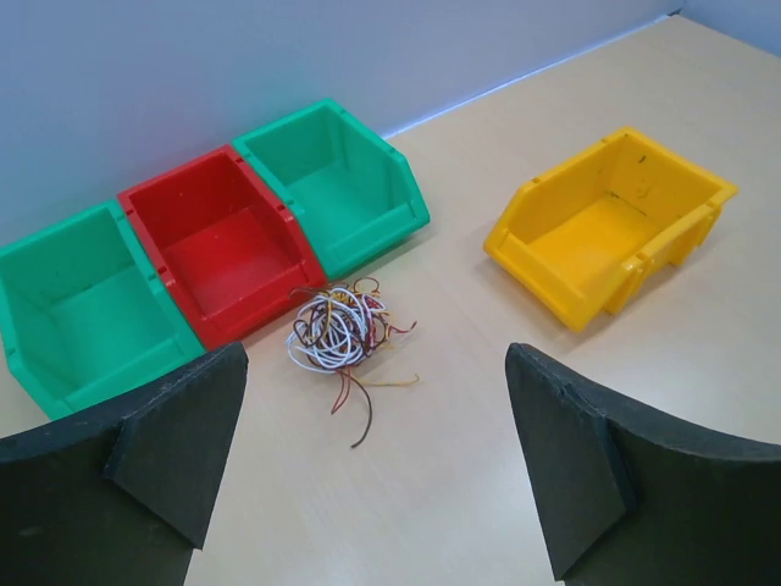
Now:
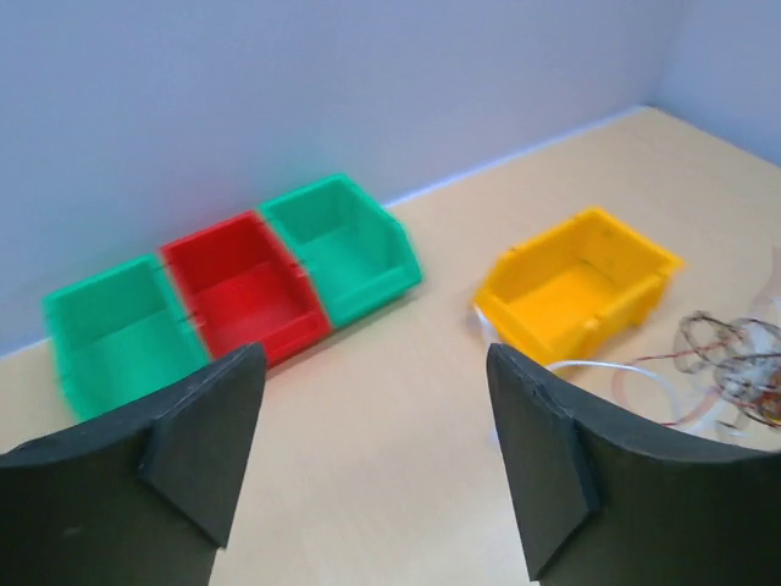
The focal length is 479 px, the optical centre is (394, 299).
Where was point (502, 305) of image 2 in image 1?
[522, 247]
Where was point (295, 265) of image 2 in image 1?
[281, 208]
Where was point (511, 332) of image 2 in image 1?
[535, 278]
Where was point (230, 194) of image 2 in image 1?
[199, 127]
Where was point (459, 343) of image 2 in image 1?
[474, 292]
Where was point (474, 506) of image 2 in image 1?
[500, 478]
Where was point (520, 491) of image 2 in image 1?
on the gripper
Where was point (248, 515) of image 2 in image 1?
[241, 498]
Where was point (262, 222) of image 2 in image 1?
[240, 160]
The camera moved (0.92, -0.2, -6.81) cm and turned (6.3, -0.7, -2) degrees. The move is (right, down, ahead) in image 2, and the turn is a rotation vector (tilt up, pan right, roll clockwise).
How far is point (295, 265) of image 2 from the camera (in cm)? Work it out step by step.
Same point in image 1: (281, 208)
Lens distortion: small
Corrected for the turn = (281, 208) rotated by (-6.3, 0.7, 2) degrees = (291, 258)
Disparity in y = 258 − 265 = -7 px, too small to triangulate
Depth by eye ≈ 49.6 cm
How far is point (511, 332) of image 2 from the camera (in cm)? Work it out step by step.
Same point in image 1: (535, 278)
Lens distortion: small
Corrected for the turn = (535, 278) rotated by (-6.3, 0.7, 2) degrees = (541, 336)
Disparity in x = 541 − 511 = 30 px
Pixels from centre = 541 − 394 = 147 px
Depth = (focal length × move right − pixels from centre × move ahead) / disparity = (479 × 0.92 − 147 × (-6.81)) / 30 = (440.68 − (-1001.07)) / 30 = 1441.75 / 30 = 48.1 cm
